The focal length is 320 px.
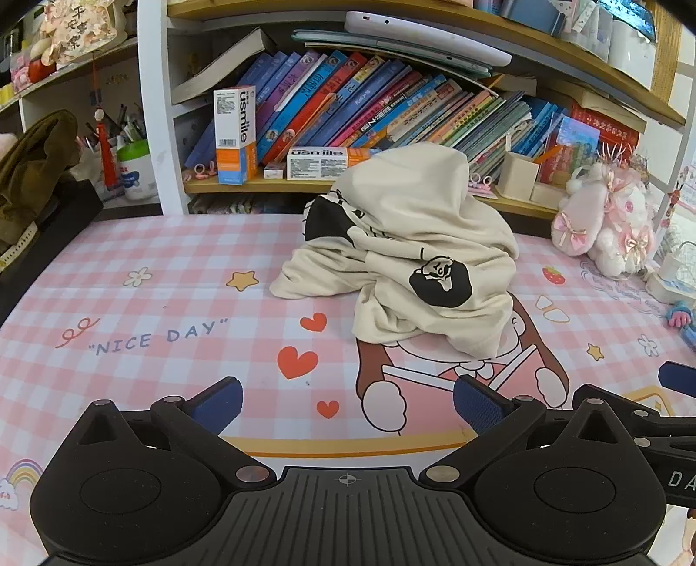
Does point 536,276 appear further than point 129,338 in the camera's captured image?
Yes

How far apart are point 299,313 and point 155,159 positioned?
32.9 cm

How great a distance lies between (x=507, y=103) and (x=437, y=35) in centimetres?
20.3

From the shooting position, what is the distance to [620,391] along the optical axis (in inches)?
9.39

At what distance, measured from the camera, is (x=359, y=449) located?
20.3 cm

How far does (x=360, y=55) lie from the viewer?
0.37 meters

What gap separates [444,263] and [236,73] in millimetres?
413

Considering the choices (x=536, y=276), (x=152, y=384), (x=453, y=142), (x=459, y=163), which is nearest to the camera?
(x=152, y=384)

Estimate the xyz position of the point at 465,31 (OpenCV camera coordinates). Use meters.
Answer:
(0.181, -0.419, 0.352)

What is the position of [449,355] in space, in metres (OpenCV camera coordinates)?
(0.086, 0.047, 0.268)

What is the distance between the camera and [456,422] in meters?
0.22

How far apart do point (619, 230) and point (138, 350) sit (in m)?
0.63

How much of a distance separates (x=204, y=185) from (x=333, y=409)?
15.12 inches

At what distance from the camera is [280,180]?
1.450 ft

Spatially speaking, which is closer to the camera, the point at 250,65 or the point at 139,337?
the point at 139,337

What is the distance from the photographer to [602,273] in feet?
1.30

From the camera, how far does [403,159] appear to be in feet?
1.05

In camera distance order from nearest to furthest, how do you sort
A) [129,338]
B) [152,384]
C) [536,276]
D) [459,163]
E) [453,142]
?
[152,384] < [129,338] < [459,163] < [536,276] < [453,142]

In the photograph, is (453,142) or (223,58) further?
(453,142)

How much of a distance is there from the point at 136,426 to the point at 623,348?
0.44 m

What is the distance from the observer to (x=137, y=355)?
0.796ft

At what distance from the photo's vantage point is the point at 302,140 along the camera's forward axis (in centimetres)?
45.6

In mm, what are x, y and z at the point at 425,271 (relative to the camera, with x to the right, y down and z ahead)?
(62, -24, 261)
